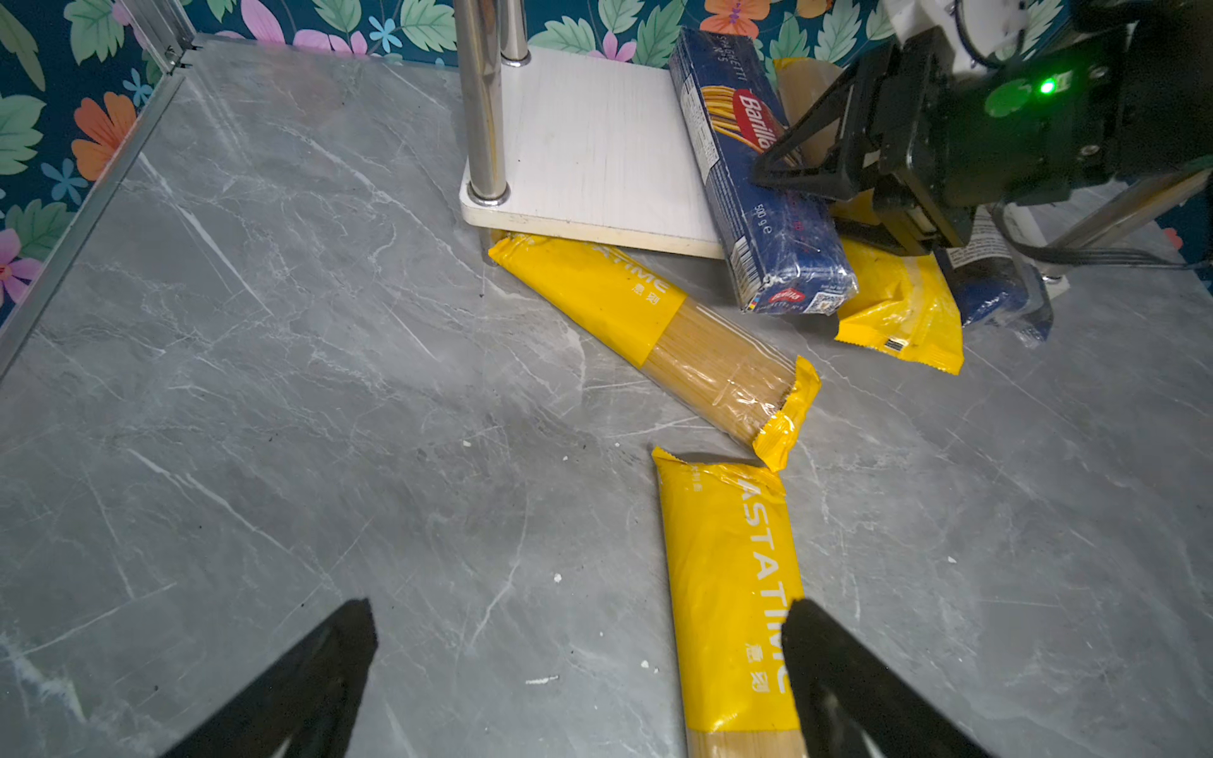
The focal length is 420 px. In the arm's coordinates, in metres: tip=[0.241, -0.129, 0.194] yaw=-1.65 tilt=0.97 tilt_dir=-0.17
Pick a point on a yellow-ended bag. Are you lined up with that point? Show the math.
Yellow-ended bag: pixel (722, 372)
Where the gripper would land if lowered straight down: (535, 630)
Error right in the image: about 0.128 m
Error up in the image: about 0.156 m
Image right, in the arm's axes = (cos(yaw), sin(yaw)) = (cos(-1.65), sin(-1.65)) = (-0.079, -0.997)
Image up, in the arm's axes = (-sin(yaw), cos(yaw)) = (0.997, -0.079)
Move = error right * image right + error up * image up = 0.128 * (-0.079, -0.997) + 0.156 * (0.997, -0.079) = (0.145, -0.140) m
Goal = tip + move = (0.241, -0.129) + (0.145, -0.140) = (0.386, -0.269) m
Distance to move = sqrt(0.145^2 + (-0.140)^2) = 0.202 m
Lined up (within 0.02 m)? 0.202 >= 0.02, so no
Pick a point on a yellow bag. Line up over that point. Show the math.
Yellow bag: pixel (730, 554)
Where the gripper would land if lowered straight down: (535, 630)
Error right in the image: about 0.118 m
Error up in the image: about 0.038 m
Image right, in the arm's axes = (cos(yaw), sin(yaw)) = (cos(-1.65), sin(-1.65)) = (-0.079, -0.997)
Image up, in the arm's axes = (-sin(yaw), cos(yaw)) = (0.997, -0.079)
Move = error right * image right + error up * image up = 0.118 * (-0.079, -0.997) + 0.038 * (0.997, -0.079) = (0.029, -0.121) m
Goal = tip + move = (0.241, -0.129) + (0.029, -0.121) = (0.270, -0.250) m
Distance to move = sqrt(0.029^2 + (-0.121)^2) = 0.124 m
Lined up before the move (within 0.02 m)? 0.124 >= 0.02, so no
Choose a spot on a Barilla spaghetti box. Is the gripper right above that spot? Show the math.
Barilla spaghetti box: pixel (793, 275)
Where the gripper would land if lowered straight down: (535, 630)
Error right in the image: about 0.147 m
Error up in the image: about 0.182 m
Image right, in the arm's axes = (cos(yaw), sin(yaw)) = (cos(-1.65), sin(-1.65)) = (-0.079, -0.997)
Image up, in the arm's axes = (-sin(yaw), cos(yaw)) = (0.997, -0.079)
Move = error right * image right + error up * image up = 0.147 * (-0.079, -0.997) + 0.182 * (0.997, -0.079) = (0.170, -0.161) m
Goal = tip + move = (0.241, -0.129) + (0.170, -0.161) = (0.411, -0.290) m
Distance to move = sqrt(0.170^2 + (-0.161)^2) = 0.234 m
Lined up (within 0.02 m)? 0.234 >= 0.02, so no
